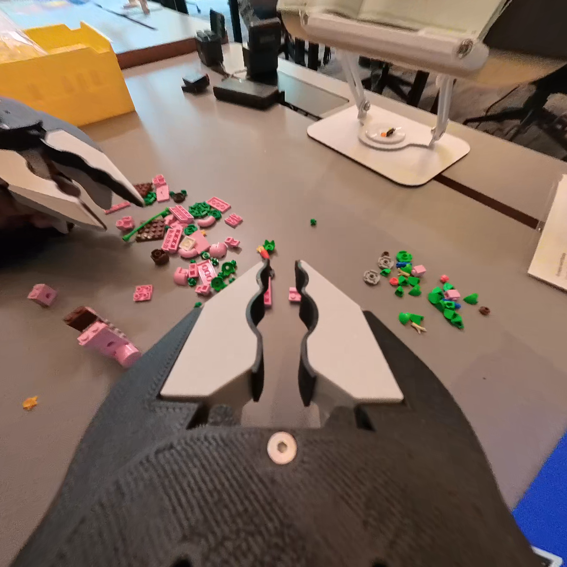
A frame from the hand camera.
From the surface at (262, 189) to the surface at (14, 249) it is 30.7 cm.
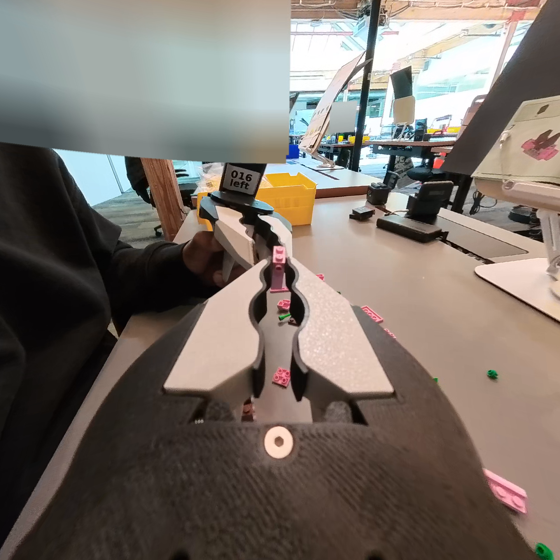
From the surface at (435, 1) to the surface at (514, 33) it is 178.2 cm.
